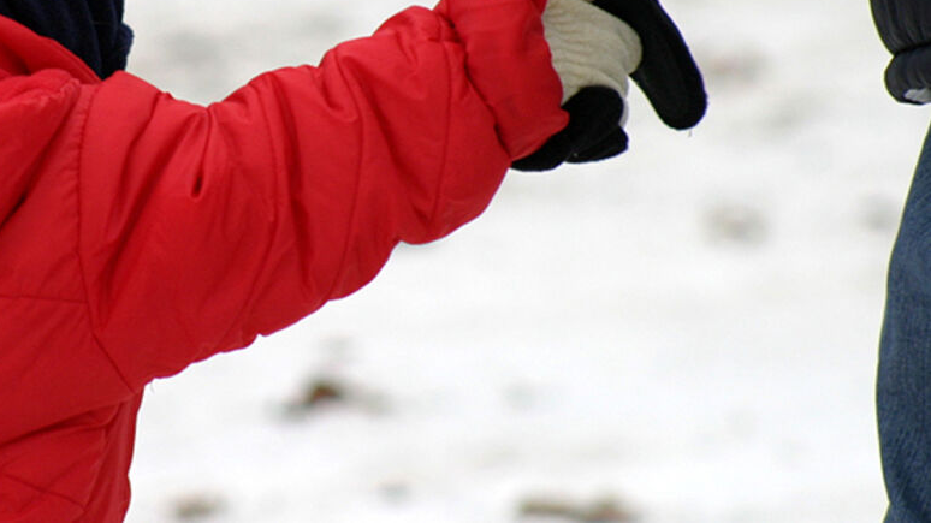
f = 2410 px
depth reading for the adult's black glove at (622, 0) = 4.5ft
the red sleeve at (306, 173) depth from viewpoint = 4.2ft
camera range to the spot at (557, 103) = 4.3ft
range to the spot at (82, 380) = 4.2ft
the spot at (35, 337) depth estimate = 4.1ft
